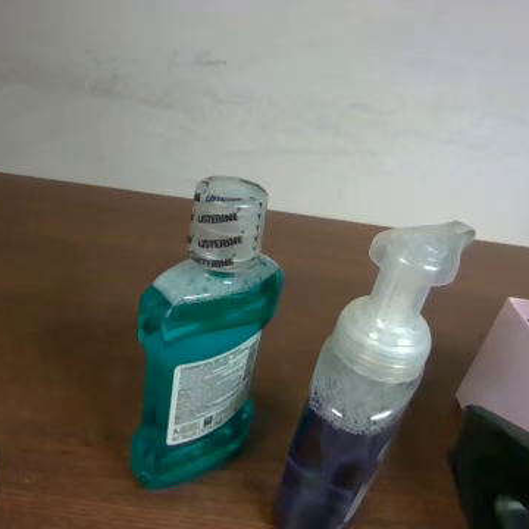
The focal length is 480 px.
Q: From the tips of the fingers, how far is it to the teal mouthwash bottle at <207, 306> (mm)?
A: about 111 mm
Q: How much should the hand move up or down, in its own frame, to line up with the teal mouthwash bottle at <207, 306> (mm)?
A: down: 34 mm
